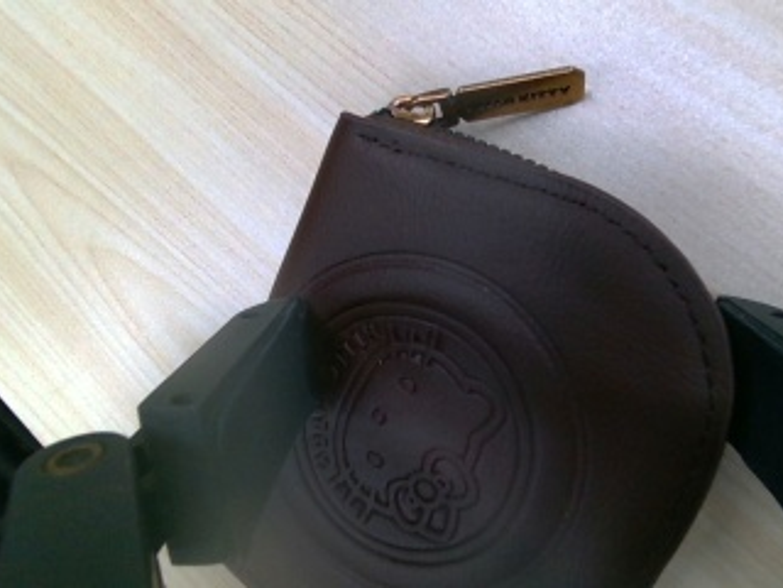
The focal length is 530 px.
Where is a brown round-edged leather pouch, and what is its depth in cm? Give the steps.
Pixel: (505, 454)
Endpoints: (321, 352), (730, 411)
Size in the image = sqrt((730 - 321)**2 + (411 - 352)**2) = 413 px
Physical size ~ 6.5 cm
Distance = focal length * physical size / size in the image = 530 * 6.5 / 413 = 8.3 cm
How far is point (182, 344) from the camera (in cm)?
14.5
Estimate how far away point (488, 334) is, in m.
0.088
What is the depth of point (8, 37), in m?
0.151
